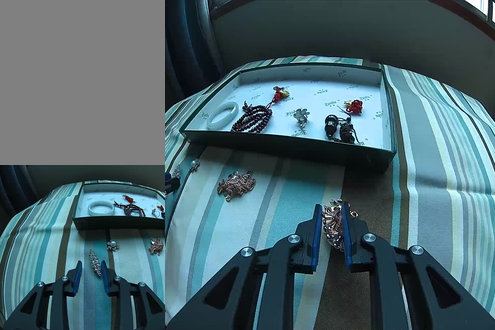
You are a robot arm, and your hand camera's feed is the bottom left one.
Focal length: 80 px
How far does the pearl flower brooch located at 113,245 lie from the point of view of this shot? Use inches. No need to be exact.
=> approximately 5 inches
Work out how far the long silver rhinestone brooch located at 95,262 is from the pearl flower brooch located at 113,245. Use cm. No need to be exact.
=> approximately 4 centimetres
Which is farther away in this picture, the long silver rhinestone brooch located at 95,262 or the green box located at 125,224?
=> the green box
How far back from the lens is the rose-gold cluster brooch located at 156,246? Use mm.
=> approximately 127 millimetres
